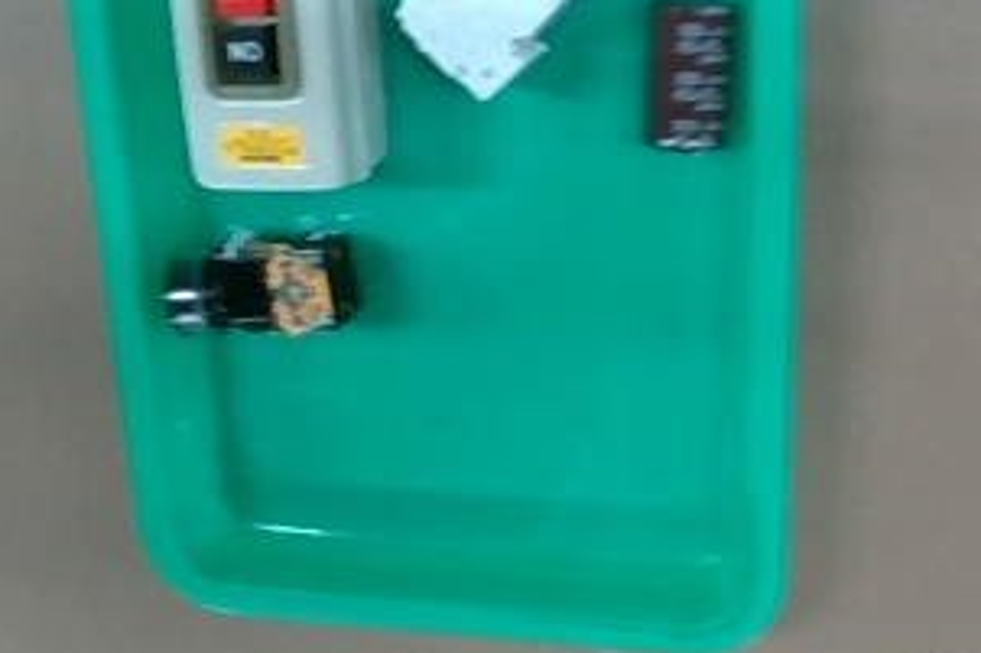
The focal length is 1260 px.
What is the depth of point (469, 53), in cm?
43.2
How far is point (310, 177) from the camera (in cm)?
44.3
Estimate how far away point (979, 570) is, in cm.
49.2
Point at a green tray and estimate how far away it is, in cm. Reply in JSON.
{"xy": [485, 501], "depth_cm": 51.9}
